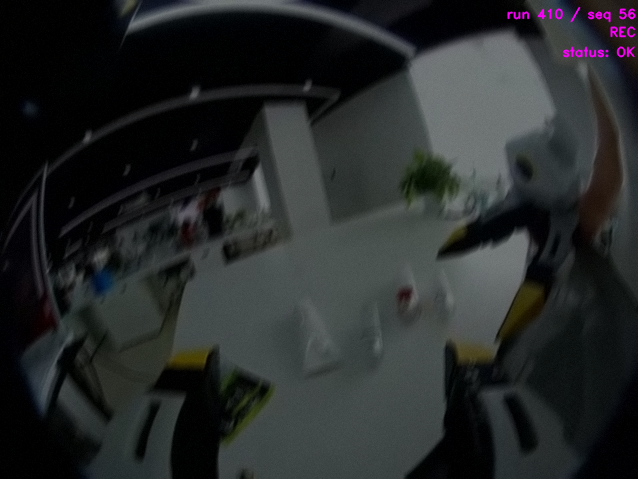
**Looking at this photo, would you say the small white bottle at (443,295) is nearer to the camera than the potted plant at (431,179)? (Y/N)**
Y

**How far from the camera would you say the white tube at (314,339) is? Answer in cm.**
Its depth is about 33.7 centimeters.

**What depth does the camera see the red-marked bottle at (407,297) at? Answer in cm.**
Somewhere near 34.6 centimeters.

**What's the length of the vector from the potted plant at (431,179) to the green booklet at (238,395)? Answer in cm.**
I get 121.9 centimeters.

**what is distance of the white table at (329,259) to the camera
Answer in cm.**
Somewhere near 73.9 centimeters.

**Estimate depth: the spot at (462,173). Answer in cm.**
Close to 207.0 centimeters.

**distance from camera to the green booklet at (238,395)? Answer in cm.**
About 22.8 centimeters from the camera.

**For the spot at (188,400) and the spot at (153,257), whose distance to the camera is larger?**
My answer is the spot at (153,257).

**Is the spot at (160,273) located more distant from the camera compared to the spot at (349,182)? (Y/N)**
N

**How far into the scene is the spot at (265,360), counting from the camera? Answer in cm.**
The spot at (265,360) sits about 30.5 centimeters away.

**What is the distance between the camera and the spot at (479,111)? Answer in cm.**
Roughly 154.5 centimeters.

